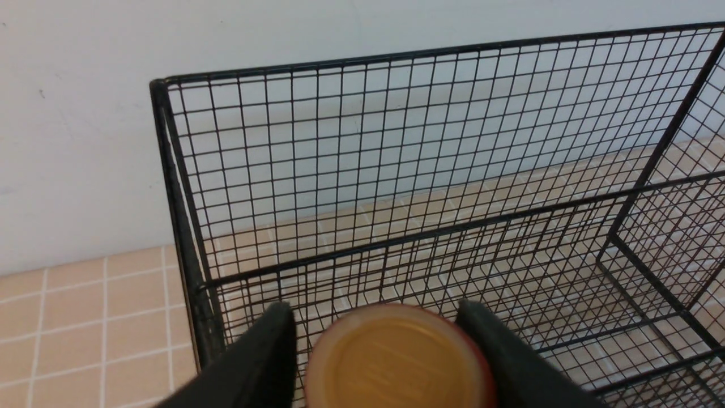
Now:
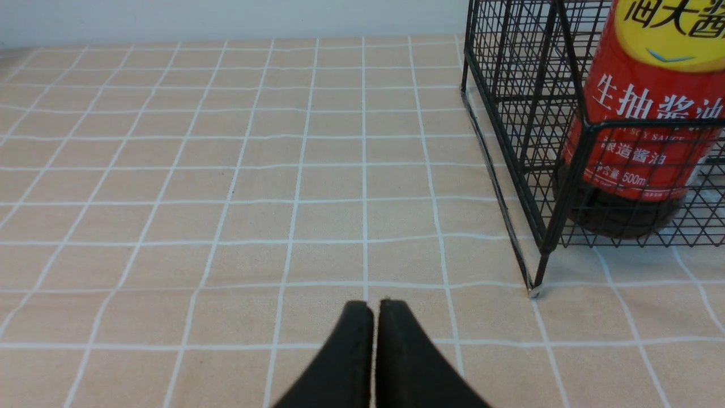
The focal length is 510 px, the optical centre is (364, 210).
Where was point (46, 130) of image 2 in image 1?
out of view
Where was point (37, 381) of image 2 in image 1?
out of view
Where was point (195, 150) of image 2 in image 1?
out of view
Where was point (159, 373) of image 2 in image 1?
out of view
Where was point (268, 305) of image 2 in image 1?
out of view
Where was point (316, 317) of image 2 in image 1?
out of view
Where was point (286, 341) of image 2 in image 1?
out of view
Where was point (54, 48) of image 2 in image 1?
out of view
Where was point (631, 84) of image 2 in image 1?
out of view
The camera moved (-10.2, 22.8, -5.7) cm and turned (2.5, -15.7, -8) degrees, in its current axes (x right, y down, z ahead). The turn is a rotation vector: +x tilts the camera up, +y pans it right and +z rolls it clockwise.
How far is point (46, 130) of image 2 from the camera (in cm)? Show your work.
In image 1: out of view, so can't triangulate
Depth by eye ≈ 40.9 cm
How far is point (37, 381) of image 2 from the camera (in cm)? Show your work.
In image 1: out of view, so can't triangulate
Depth by eye ≈ 24.2 cm
